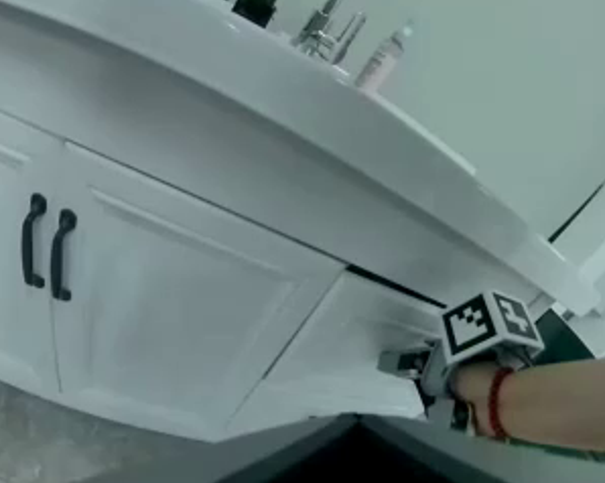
Camera distance of point x=498, y=47? -> 72.5 centimeters.
I need to know which is nearer the camera, the double doors at x=104, y=272 or point x=313, y=335. -> The double doors at x=104, y=272.
How far is the drawer at x=333, y=331 from where the picture was taken? -> 37.7 centimeters.
